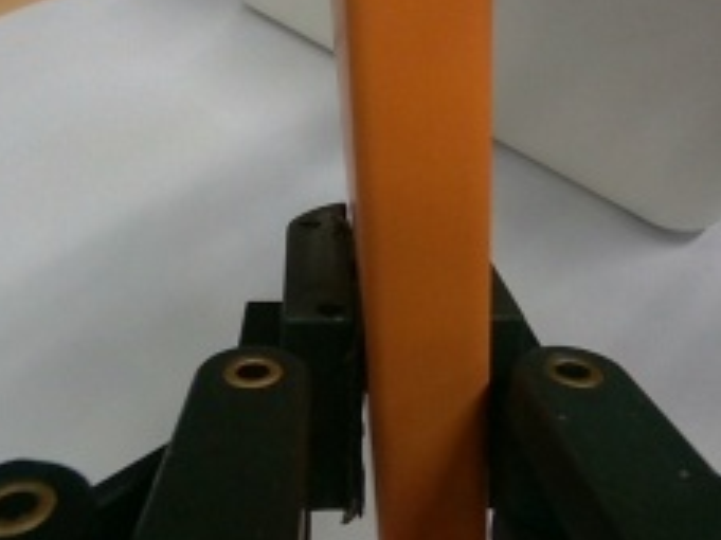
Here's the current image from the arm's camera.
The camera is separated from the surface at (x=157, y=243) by 24.9cm.
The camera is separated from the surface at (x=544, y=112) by 26.7cm.
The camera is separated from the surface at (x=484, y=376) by 8.0cm.
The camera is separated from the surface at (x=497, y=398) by 8.3cm.
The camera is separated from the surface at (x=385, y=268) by 7.4cm.
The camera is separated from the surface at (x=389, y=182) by 7.1cm.
